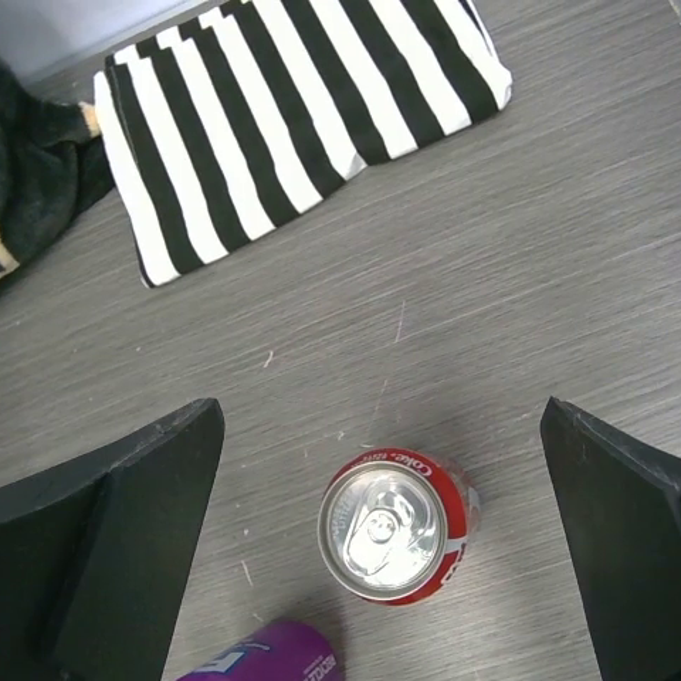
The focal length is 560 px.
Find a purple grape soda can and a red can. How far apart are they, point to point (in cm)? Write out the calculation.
Purple grape soda can: at (287, 651), depth ≈ 28.4 cm
Red can: at (400, 510), depth ≈ 22.3 cm
Difference in the image plane ≈ 10.7 cm
Depth difference = 28.4 - 22.3 = 6.1 cm
Straight-line distance = √(difference in the image plane² + depth difference²) = √(10.7² + 6.1²) = 12.3 cm
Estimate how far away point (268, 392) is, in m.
0.368
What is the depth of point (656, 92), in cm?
35.3
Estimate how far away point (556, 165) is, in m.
0.357
